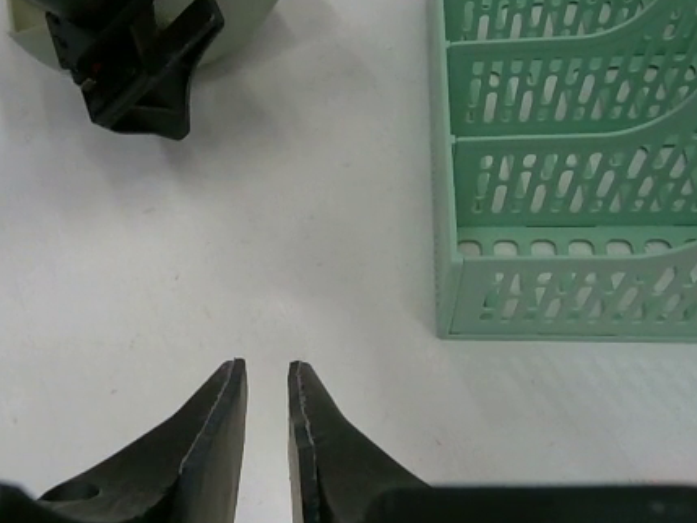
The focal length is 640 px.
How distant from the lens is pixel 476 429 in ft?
1.202

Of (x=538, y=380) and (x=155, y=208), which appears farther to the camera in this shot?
(x=155, y=208)

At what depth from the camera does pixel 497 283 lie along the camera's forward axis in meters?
0.343

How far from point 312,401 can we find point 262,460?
266 millimetres

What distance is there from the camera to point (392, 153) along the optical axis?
48.4 cm

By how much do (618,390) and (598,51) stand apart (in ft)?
0.679

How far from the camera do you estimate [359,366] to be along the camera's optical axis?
1.285 ft

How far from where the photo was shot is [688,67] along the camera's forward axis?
1.398ft

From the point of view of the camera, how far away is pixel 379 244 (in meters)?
0.440

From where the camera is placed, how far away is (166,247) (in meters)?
0.449

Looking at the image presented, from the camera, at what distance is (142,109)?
0.399 meters

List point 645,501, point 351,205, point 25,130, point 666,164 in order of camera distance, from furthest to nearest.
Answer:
1. point 25,130
2. point 351,205
3. point 666,164
4. point 645,501

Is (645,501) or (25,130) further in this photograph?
(25,130)

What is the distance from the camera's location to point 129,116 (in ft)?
1.304

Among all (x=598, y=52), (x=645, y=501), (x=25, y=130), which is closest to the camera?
(x=645, y=501)

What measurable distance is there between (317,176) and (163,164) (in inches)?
4.84

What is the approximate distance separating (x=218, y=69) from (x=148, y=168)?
11.6 cm

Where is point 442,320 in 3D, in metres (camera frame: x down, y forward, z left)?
(0.036, 0.381, -0.055)

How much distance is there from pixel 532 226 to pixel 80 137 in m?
0.360

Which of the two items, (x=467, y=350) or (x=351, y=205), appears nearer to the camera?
(x=467, y=350)

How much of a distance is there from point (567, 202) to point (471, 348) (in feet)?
0.363

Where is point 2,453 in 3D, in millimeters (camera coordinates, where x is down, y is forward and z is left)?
(120, 370, 215)

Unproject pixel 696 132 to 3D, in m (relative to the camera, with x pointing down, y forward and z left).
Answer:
(-0.070, 0.370, -0.190)
